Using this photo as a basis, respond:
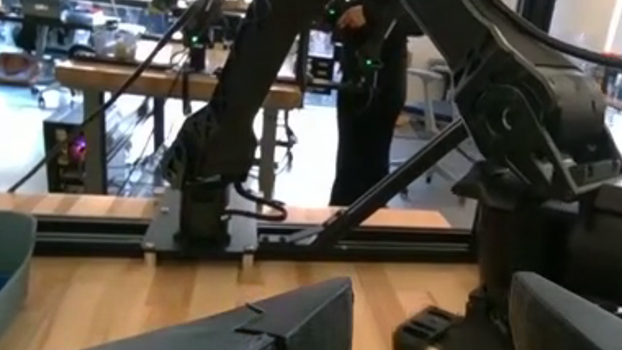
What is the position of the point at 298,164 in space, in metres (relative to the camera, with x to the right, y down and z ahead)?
(-0.065, -0.063, 3.420)

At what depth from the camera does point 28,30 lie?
3.767m

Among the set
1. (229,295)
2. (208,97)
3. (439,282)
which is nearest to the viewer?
(229,295)

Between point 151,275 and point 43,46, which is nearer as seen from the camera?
point 151,275

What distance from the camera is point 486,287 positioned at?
0.307m

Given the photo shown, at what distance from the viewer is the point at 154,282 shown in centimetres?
58.9

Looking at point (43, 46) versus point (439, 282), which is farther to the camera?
point (43, 46)

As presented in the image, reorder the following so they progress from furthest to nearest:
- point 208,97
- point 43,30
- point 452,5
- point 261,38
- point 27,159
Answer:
point 43,30
point 27,159
point 208,97
point 261,38
point 452,5

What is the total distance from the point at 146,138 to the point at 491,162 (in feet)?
9.598

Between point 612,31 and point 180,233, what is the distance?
4.220 metres

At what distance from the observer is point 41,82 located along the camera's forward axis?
13.338ft

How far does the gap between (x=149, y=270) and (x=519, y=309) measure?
56.8cm

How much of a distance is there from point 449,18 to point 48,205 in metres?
0.627

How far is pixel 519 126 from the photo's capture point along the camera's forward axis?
0.886ft

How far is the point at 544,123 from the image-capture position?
0.267 m

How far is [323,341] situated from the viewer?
8.0cm

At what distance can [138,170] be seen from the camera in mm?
2758

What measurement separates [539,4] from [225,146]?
0.395 meters

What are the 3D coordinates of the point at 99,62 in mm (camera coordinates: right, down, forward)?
(-704, -374, 1918)

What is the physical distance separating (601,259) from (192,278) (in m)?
0.454

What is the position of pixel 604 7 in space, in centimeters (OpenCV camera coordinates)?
(220.9, -127.0, 378.4)

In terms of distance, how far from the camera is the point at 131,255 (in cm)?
64.0

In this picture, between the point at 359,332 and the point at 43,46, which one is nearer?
the point at 359,332
